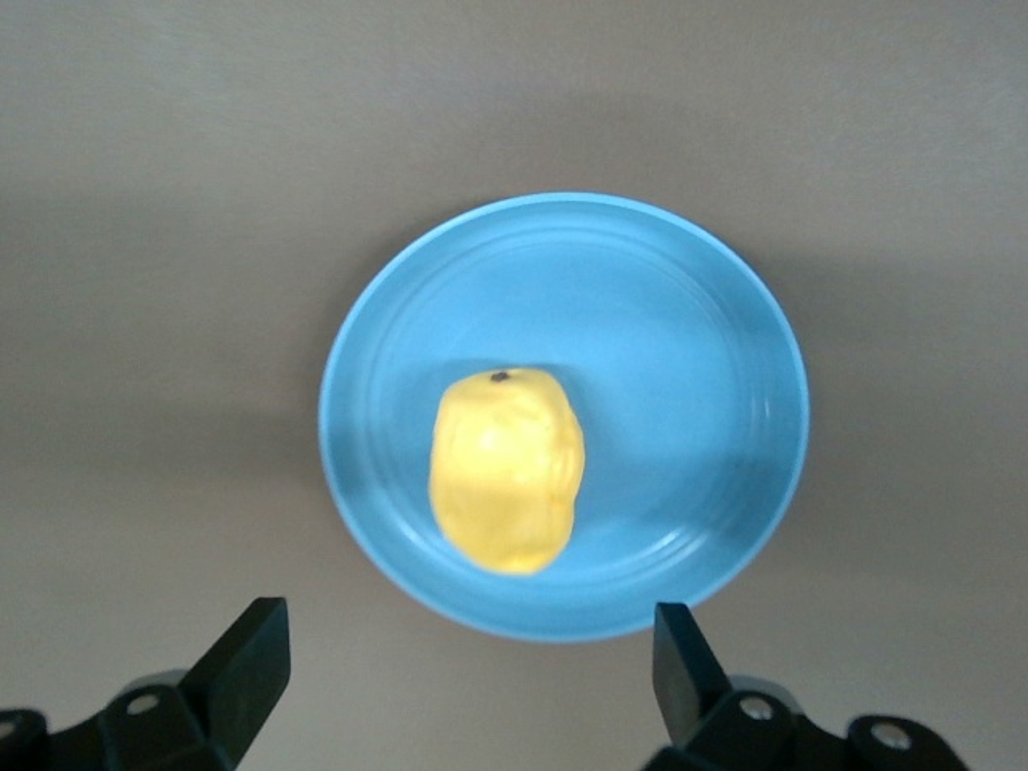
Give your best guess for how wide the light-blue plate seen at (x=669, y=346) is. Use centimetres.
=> approximately 19.8cm
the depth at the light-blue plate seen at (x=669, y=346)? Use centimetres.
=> approximately 25.6cm
